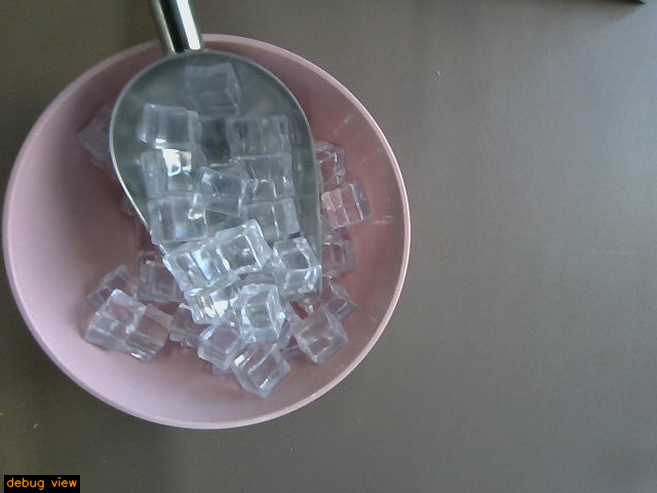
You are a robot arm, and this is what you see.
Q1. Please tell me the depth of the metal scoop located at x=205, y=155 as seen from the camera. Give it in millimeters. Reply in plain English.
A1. About 245 millimeters from the camera.

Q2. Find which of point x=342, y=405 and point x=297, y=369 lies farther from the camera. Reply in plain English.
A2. Point x=342, y=405 is further.

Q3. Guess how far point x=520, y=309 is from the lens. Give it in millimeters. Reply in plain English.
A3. Maybe 373 millimeters.

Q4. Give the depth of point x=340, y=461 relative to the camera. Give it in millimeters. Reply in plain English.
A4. Approximately 360 millimeters.

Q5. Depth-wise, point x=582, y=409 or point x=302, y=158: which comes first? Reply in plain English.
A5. Point x=302, y=158 is nearer the lens.

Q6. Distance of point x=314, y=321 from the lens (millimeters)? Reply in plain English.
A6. Close to 275 millimeters.

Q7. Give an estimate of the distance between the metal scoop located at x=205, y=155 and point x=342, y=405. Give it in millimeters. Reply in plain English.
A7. Around 214 millimeters, point to point.

